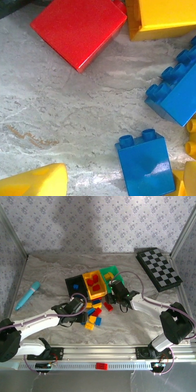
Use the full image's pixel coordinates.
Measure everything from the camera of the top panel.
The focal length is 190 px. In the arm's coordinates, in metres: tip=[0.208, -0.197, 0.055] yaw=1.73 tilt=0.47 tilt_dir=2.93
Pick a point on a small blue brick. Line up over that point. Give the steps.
Small blue brick: at (146, 166)
Spot straight below the gripper: (116, 155)
Offset right in the picture ≈ 0.020 m
Offset up in the picture ≈ -0.007 m
Picture right, in the arm's axes = (cos(yaw), sin(yaw)) = (cos(1.73), sin(1.73)) = (-0.159, 0.987)
Picture up, in the arm's axes = (-sin(yaw), cos(yaw)) = (-0.987, -0.159)
Move = offset right × picture right + offset up × picture up = 0.020 × (-0.159, 0.987) + (-0.007) × (-0.987, -0.159) = (0.004, 0.021) m
New position = tip + move = (0.208, -0.197) + (0.004, 0.021) = (0.212, -0.176) m
Distance to move = √(0.004² + 0.021²) = 0.021 m
Lined up already (within 0.02 m)? 0.021 ≥ 0.02, so no
